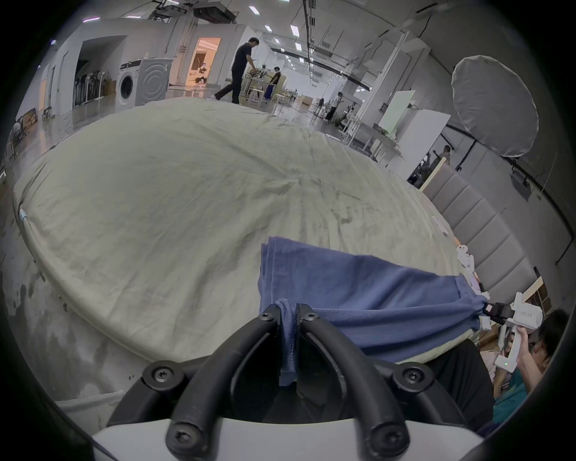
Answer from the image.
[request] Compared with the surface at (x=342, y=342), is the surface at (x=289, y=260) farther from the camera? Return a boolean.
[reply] true
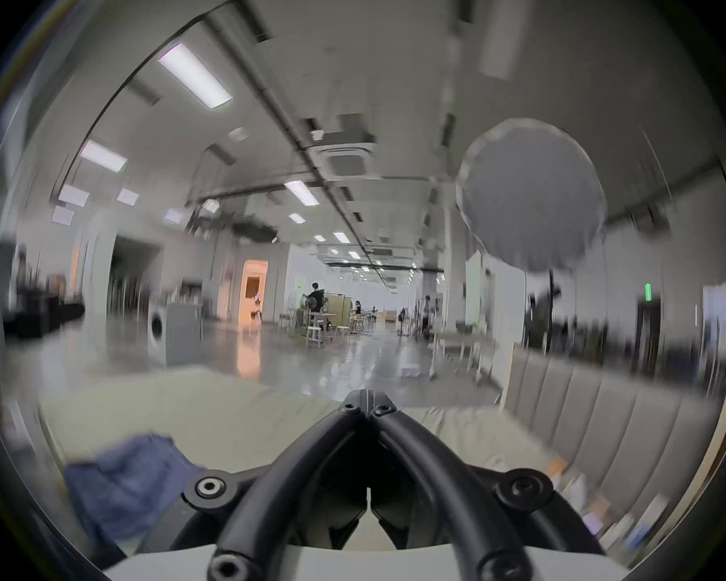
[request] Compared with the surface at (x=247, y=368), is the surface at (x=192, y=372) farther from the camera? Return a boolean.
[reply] false
